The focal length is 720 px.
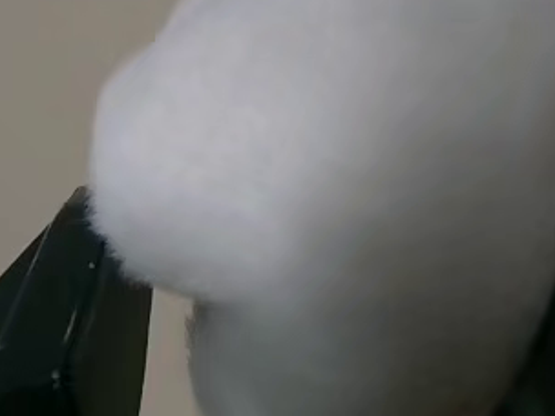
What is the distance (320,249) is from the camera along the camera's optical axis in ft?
0.217

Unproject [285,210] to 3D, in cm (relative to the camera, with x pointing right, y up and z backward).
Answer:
(0.1, 0.0, -6.5)

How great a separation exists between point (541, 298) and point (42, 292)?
0.161ft

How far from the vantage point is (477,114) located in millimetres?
67

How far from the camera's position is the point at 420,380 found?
7.4cm

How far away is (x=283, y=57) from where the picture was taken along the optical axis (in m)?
0.064

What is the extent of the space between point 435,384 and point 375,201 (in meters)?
0.022

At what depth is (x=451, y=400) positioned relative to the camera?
0.076 metres

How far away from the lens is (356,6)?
0.210 feet

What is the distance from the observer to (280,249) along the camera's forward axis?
0.066 m

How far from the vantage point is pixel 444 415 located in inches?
3.03

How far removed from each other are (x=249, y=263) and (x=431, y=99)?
22mm

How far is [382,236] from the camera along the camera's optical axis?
6.6 centimetres

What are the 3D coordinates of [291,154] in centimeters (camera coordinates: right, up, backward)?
(0.1, 0.5, -6.4)

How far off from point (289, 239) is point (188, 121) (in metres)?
0.014

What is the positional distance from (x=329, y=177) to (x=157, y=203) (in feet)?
0.052

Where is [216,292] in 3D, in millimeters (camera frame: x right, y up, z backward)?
(-6, -8, -71)
